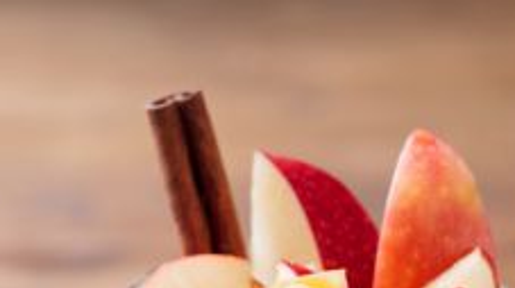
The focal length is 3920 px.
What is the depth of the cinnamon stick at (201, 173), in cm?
82.7
